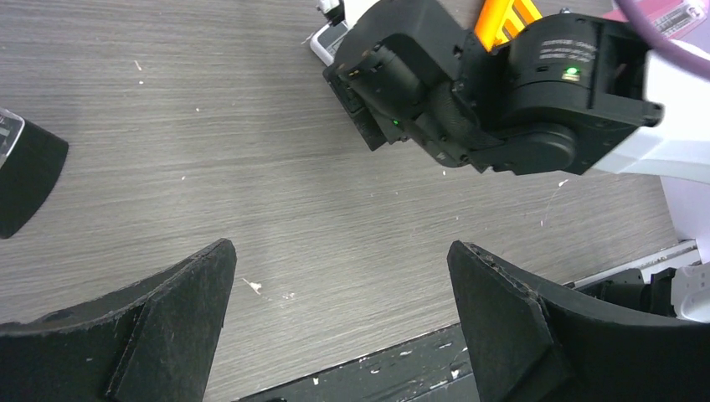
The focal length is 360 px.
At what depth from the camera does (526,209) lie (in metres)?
0.533

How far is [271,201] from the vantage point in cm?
38.2

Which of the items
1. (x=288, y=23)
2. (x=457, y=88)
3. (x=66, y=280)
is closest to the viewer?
(x=457, y=88)

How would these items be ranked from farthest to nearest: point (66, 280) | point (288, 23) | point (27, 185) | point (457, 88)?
point (288, 23), point (66, 280), point (27, 185), point (457, 88)

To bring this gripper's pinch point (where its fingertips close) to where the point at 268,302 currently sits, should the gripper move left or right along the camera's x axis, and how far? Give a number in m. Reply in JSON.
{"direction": "left", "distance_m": 0.084}

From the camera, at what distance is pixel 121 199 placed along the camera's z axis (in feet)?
1.074

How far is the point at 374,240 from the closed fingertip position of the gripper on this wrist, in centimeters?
27.7

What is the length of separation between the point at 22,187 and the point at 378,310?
34.1 centimetres

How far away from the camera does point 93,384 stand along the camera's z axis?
0.206ft

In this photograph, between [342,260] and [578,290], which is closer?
[342,260]

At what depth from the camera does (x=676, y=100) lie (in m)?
0.180

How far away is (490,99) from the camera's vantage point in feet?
0.739

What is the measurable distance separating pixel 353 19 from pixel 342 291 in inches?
10.54

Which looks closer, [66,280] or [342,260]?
[66,280]

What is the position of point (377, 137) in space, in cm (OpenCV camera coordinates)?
(2.3, -6.7, 37.8)

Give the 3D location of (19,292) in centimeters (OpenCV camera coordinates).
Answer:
(-27.0, 7.3, 28.8)

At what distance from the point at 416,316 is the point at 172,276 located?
369 mm

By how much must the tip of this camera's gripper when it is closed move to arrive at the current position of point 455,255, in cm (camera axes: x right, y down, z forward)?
(4.2, 0.2, -0.8)

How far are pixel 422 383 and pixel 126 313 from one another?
409 mm

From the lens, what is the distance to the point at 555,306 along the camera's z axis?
78 mm

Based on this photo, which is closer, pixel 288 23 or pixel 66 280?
pixel 66 280

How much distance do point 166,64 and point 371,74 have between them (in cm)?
26.0

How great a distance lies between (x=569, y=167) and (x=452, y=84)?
8.9 centimetres

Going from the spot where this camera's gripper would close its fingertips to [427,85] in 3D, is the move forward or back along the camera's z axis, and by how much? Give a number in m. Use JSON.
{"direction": "forward", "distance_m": 0.067}

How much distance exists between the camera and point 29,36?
32.0cm

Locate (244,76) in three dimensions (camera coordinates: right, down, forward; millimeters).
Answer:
(-120, -137, 393)

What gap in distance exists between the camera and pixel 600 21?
200 mm
